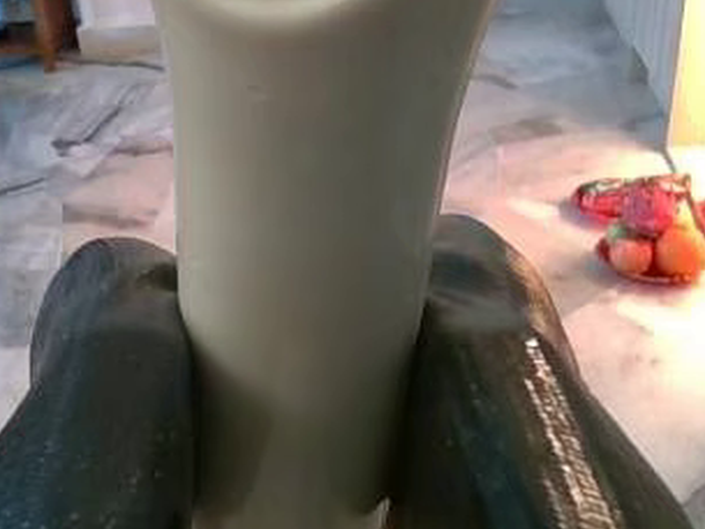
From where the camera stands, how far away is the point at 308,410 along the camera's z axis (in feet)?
0.26

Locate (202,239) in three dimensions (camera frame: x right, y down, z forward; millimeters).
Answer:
(-12, -2, 73)

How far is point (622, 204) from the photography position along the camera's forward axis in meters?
1.48

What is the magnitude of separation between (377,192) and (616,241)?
1448mm

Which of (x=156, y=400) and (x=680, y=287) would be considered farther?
(x=680, y=287)

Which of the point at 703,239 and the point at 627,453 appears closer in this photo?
the point at 627,453

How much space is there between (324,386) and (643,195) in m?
1.45

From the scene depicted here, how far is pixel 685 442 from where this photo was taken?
118.4 centimetres

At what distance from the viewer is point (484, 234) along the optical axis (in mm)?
101

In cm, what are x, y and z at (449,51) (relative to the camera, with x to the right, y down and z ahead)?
(0.6, -1.4, 6.4)

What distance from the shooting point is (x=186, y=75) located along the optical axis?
2.58 inches

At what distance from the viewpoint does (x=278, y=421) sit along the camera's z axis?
80 millimetres

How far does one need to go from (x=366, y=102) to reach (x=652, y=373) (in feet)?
4.24

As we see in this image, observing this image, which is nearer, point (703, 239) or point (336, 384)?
point (336, 384)

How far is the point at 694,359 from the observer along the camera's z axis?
1310mm

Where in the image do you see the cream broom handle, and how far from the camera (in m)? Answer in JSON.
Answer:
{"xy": [303, 142], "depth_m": 0.065}

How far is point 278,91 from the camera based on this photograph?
2.47 inches
